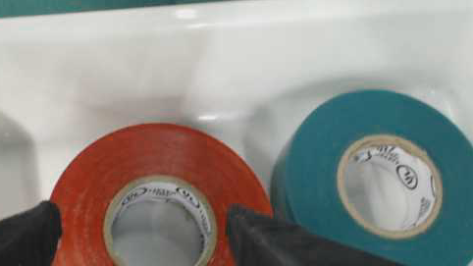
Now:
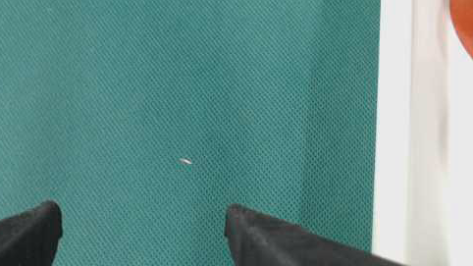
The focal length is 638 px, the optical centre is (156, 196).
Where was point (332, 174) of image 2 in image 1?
out of view
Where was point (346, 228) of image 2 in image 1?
out of view
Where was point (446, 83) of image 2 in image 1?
out of view
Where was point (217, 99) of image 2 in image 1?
out of view
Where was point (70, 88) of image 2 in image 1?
out of view
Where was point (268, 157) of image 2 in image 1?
out of view
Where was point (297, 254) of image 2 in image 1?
on the gripper
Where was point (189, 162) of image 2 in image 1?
out of view
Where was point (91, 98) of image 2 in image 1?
out of view
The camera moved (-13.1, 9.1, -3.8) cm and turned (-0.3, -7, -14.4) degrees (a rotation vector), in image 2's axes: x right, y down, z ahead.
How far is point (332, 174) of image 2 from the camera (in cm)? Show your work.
Match in image 1: out of view, so can't triangulate
Depth ≈ 23.9 cm
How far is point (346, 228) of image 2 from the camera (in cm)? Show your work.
Match in image 1: out of view, so can't triangulate
Depth ≈ 23.3 cm
